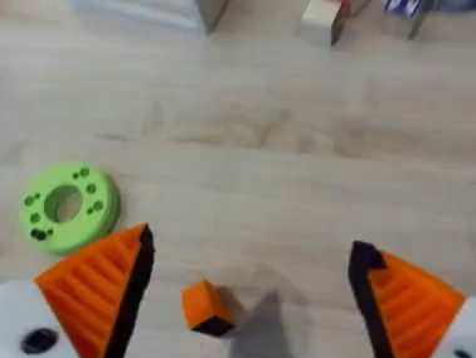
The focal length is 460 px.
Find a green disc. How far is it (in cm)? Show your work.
Location: (62, 228)
Edge pixels: (22, 228), (113, 183)
Size in pixels = sqrt((113 - 22)^2 + (228 - 183)^2) = 102 px
Real size ≈ 9.0 cm
Depth = focal length * real size / size in pixels = 460 * 9.0 / 102 = 40.6 cm
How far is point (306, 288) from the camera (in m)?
0.377
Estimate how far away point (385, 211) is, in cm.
38.7
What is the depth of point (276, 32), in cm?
46.8
